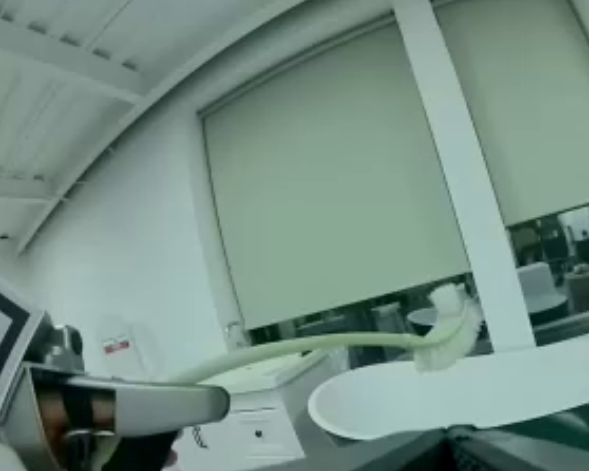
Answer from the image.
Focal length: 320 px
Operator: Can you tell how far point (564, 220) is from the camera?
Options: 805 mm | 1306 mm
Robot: 1306 mm
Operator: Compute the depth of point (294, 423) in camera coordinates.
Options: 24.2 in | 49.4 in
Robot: 49.4 in
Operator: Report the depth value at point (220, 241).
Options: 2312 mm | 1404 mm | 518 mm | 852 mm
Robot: 2312 mm
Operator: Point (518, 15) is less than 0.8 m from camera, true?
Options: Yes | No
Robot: No
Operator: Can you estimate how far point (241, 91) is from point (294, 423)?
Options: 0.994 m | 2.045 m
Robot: 2.045 m
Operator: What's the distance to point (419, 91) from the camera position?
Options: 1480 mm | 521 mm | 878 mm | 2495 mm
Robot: 1480 mm
